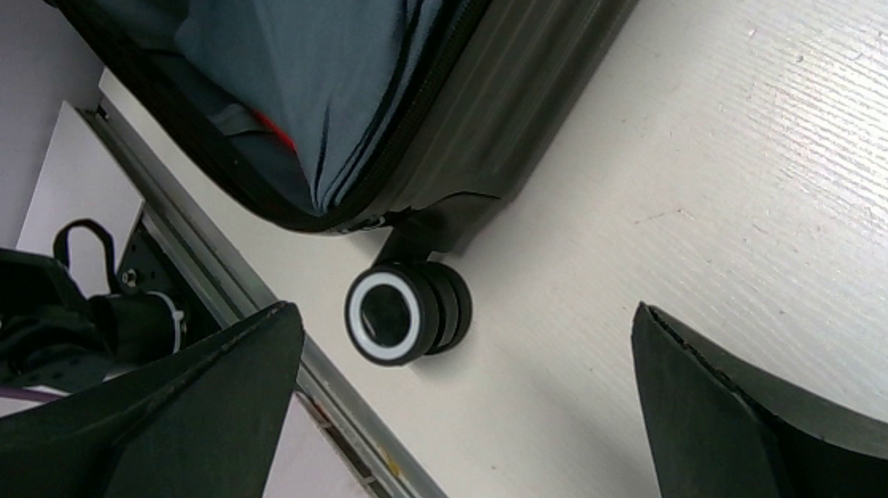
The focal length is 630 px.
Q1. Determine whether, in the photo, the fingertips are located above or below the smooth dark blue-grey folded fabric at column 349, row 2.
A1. Below.

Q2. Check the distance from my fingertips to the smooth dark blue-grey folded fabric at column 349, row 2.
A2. 172 millimetres.

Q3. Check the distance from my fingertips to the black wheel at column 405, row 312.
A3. 178 millimetres.

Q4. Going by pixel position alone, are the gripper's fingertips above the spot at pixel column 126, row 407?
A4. Yes.

